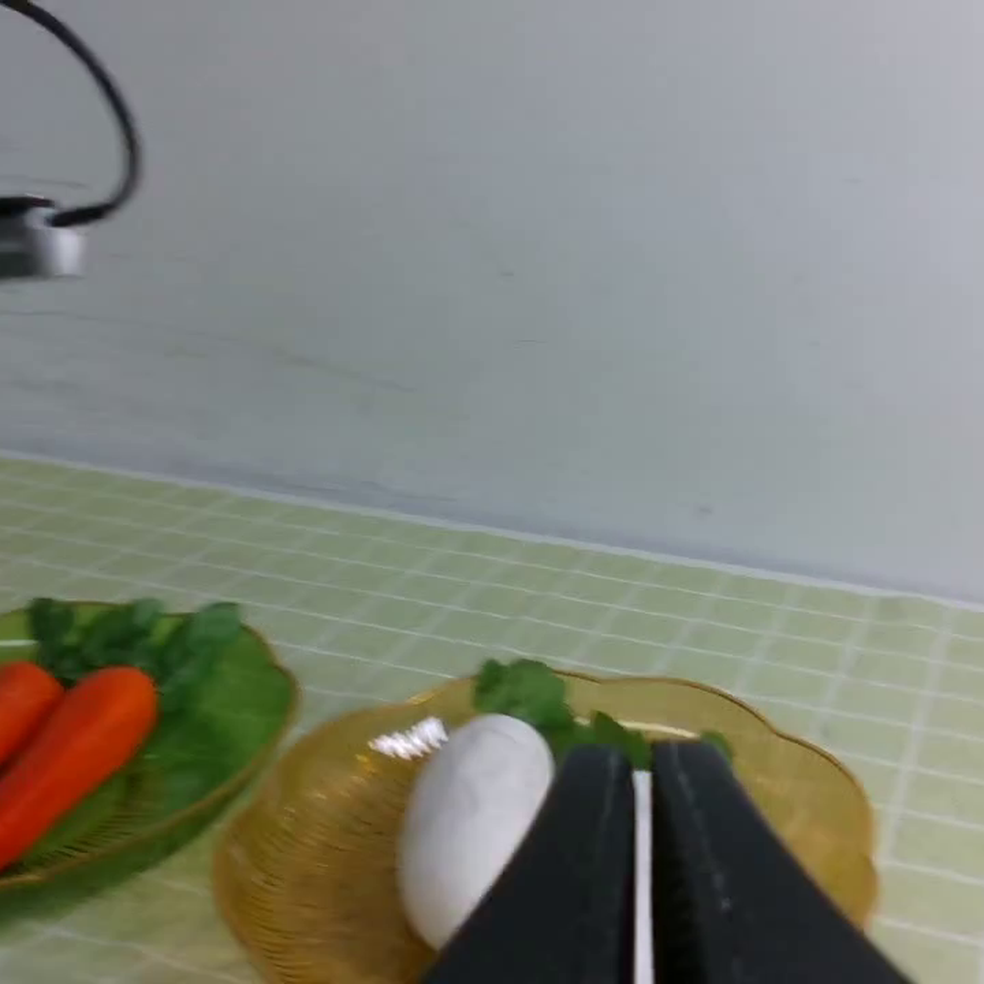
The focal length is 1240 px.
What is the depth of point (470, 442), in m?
0.874
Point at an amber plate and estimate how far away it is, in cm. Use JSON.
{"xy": [309, 842], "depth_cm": 50.2}
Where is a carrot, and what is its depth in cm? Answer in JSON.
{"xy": [96, 729], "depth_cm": 55.8}
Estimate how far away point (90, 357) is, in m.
0.965
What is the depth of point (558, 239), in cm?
79.7
